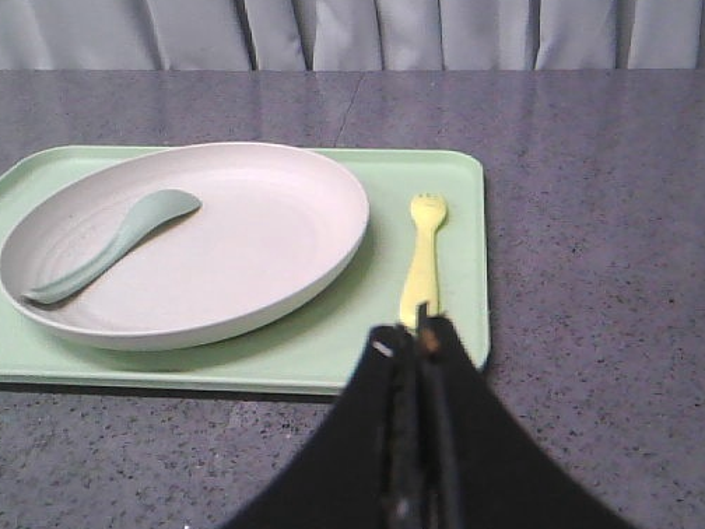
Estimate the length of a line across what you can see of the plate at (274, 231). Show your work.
Real span ≈ 21.7 cm
Edge pixels: (5, 292), (367, 201)
Span in pixels = √((367 - 5)² + (292 - 201)²) = 373 px
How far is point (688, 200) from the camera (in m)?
0.509
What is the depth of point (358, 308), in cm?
40.7
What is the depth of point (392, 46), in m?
0.783
